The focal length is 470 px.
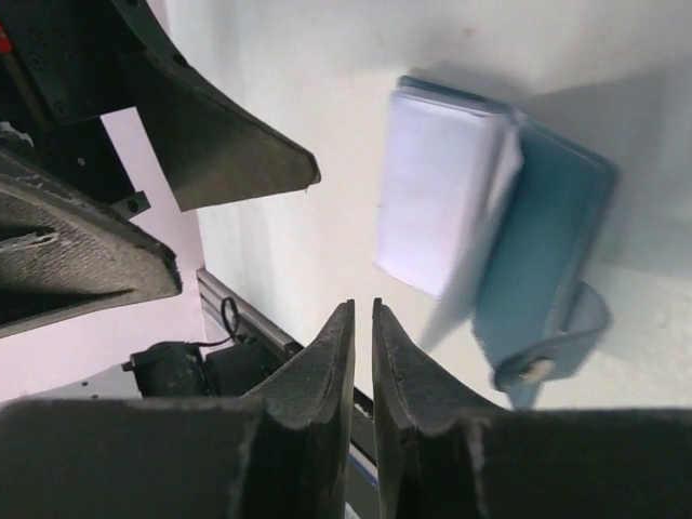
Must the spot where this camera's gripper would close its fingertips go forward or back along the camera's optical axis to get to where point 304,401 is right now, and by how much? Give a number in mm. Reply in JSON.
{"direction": "back", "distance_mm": 75}

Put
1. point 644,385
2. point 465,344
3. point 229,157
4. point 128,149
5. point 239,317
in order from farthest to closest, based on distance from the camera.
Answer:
point 128,149 → point 239,317 → point 465,344 → point 229,157 → point 644,385

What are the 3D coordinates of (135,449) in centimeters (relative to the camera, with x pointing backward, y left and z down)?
(-3.2, 1.4, 1.3)

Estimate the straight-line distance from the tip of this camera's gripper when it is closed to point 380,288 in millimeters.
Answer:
177

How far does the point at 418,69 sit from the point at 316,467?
238 mm

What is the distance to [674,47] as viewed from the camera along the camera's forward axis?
143 millimetres

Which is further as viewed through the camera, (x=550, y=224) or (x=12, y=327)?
(x=550, y=224)

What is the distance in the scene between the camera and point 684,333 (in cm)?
15.7

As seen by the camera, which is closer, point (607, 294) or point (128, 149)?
point (607, 294)

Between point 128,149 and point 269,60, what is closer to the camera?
point 269,60

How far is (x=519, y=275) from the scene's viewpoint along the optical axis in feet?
0.699

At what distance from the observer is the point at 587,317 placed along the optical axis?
0.622ft

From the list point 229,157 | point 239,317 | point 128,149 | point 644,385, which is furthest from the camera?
point 128,149

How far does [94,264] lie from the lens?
0.123 m

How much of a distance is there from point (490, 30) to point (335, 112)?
14.4 centimetres

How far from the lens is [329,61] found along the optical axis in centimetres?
32.3

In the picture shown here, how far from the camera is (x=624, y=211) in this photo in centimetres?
16.8

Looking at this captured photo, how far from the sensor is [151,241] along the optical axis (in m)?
0.118

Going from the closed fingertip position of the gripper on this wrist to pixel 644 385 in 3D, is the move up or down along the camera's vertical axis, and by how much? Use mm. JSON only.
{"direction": "down", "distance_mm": 32}

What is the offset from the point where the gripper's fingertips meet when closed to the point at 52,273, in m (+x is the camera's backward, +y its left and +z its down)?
(0.020, 0.085, -0.013)

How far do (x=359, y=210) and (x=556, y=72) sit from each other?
0.170 metres

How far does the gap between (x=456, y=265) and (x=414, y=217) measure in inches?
1.25

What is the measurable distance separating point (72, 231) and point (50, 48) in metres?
0.106

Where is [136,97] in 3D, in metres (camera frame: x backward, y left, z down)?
(-0.209, 0.092, -0.071)

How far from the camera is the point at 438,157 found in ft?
0.703

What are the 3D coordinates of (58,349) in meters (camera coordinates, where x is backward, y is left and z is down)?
(-0.724, 0.436, 0.138)

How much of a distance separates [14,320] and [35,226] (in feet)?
0.104
